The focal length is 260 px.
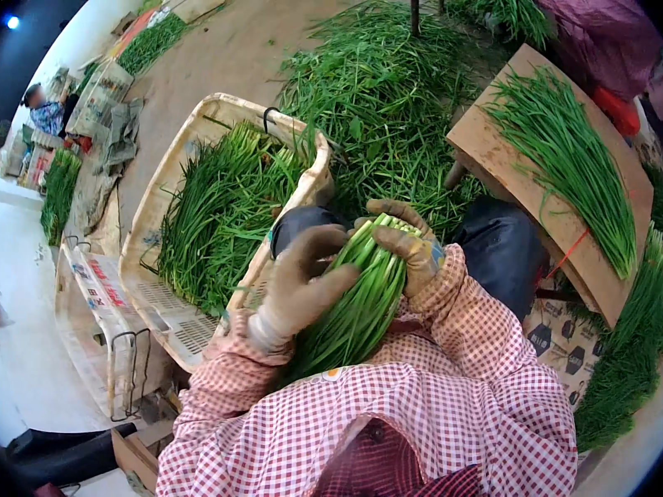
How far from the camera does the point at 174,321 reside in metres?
0.661

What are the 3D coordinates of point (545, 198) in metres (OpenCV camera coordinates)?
(0.398, -0.091, 0.341)

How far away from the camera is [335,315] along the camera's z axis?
312 millimetres

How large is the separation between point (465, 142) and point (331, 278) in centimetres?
36.4

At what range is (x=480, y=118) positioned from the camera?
0.383 metres

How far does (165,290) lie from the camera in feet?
2.551

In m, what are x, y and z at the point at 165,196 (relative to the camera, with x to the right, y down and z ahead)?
(-0.529, -0.162, 0.673)

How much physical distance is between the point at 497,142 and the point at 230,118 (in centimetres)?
72.5

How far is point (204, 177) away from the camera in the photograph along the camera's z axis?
693mm

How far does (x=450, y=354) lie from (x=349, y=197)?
59.7 centimetres

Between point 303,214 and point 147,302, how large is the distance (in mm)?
611

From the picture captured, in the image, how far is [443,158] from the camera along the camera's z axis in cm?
73.9

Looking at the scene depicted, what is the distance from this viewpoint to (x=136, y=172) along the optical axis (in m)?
1.138

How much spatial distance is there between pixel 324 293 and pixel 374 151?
1.899 feet

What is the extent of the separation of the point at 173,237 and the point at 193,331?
325 millimetres

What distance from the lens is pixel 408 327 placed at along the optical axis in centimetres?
35.2

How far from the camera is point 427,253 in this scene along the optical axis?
0.260 metres

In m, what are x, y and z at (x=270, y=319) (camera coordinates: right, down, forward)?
(-0.066, 0.076, 0.261)
